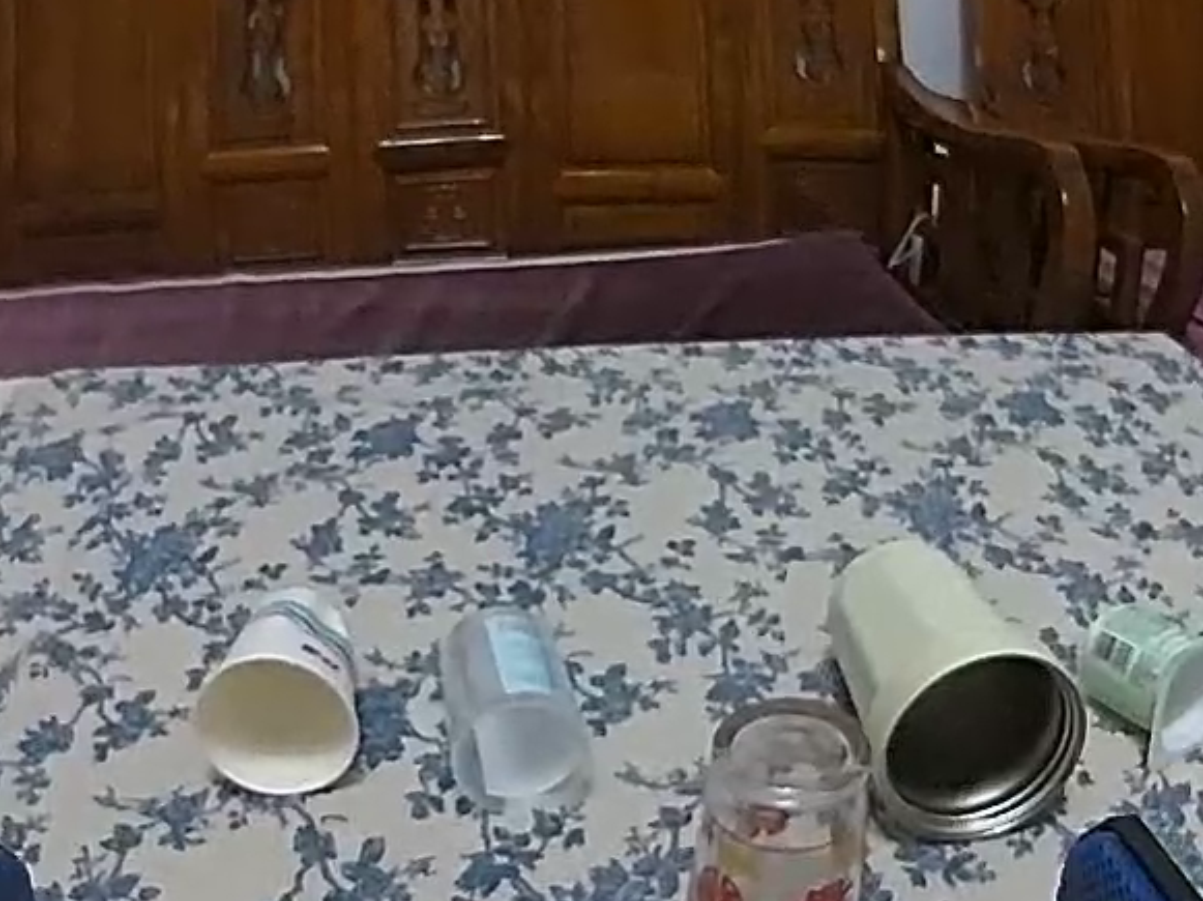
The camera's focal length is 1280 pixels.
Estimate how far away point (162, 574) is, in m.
0.701
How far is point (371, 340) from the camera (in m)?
1.341
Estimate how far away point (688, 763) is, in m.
0.551
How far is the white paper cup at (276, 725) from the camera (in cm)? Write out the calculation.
Physical size ≈ 8.7 cm
Endpoints: (269, 598), (280, 795)
Size in the image = √((280 − 269)² + (795 − 598)²) = 197 px
Distance = focal length × physical size / size in the image = 1280 × 8.7 / 197 = 56.5 cm
